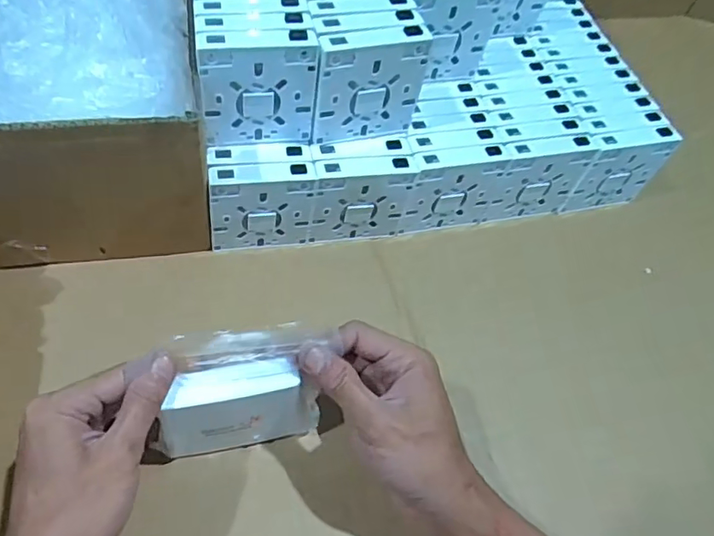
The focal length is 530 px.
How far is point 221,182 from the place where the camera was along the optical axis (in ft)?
1.336

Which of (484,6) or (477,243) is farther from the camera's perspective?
(477,243)

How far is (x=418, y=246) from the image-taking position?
0.519 m

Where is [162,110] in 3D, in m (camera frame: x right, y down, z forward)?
(-0.160, -0.129, 0.424)

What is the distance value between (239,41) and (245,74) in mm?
23

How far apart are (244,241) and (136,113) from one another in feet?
0.455

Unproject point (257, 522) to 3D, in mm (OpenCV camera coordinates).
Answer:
(-67, 169, 348)

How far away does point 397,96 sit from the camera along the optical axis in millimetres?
436

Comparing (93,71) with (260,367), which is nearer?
(260,367)

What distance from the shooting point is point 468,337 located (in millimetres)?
470

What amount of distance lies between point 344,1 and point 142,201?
22.0 centimetres

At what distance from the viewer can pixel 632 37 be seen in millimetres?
906

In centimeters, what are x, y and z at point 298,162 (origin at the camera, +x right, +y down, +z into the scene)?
(-4.9, -8.6, 43.3)

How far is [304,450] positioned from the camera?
38.2cm

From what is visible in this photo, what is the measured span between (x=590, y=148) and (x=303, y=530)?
0.401 m

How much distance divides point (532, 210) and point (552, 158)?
6.8 centimetres

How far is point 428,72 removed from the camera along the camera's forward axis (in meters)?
0.514

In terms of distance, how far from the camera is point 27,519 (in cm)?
23.9

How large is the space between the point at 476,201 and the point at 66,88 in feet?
1.205

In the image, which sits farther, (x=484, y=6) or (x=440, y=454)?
(x=484, y=6)

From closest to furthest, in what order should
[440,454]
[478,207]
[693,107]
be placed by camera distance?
[440,454], [478,207], [693,107]

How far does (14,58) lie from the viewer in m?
0.403

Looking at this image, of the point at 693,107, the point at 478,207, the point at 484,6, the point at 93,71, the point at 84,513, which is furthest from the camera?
the point at 693,107
